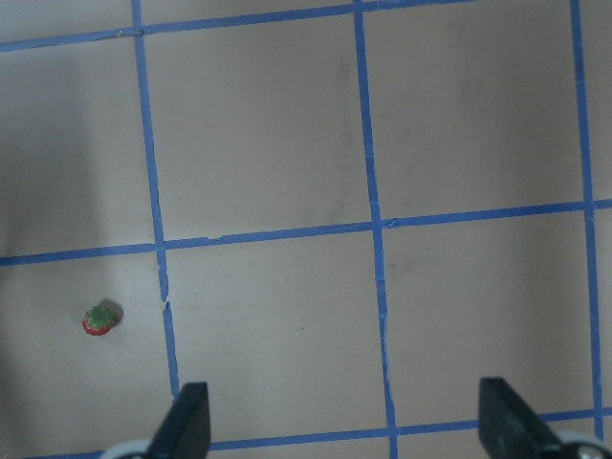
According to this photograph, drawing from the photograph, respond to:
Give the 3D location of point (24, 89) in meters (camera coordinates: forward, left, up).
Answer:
(0.488, 0.313, 0.157)

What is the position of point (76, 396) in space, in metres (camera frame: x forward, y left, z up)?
(0.508, 0.265, -0.190)

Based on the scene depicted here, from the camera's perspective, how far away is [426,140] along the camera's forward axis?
489 mm

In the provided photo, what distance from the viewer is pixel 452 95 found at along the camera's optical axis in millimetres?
485

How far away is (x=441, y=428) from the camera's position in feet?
1.667

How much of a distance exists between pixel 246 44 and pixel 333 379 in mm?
385

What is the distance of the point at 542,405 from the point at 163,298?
1.470 feet

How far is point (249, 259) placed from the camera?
0.498 meters

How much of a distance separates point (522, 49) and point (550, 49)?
3.0 centimetres

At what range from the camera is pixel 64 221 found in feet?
1.629

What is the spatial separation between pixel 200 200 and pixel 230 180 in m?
0.041

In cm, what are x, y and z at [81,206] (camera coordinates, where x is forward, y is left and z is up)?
(49.5, 25.2, 2.8)

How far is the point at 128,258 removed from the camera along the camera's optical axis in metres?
0.499

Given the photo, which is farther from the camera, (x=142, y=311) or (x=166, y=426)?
(x=142, y=311)

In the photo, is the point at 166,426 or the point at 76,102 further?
the point at 76,102

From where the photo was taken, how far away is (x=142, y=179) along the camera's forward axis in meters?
0.493

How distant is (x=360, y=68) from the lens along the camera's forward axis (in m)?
0.485

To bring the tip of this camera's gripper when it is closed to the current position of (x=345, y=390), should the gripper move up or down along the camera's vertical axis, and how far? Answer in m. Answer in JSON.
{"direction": "down", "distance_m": 0.124}

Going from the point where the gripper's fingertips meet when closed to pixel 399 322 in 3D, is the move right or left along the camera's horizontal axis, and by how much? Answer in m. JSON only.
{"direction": "right", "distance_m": 0.092}

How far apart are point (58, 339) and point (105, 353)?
0.056 m

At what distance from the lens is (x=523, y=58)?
482 millimetres

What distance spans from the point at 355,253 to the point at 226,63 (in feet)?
0.830

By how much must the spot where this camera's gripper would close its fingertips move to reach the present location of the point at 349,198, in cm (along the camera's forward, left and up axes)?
(33.3, -3.5, 9.4)

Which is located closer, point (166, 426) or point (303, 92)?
point (166, 426)

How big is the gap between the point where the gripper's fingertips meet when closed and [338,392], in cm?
36.9
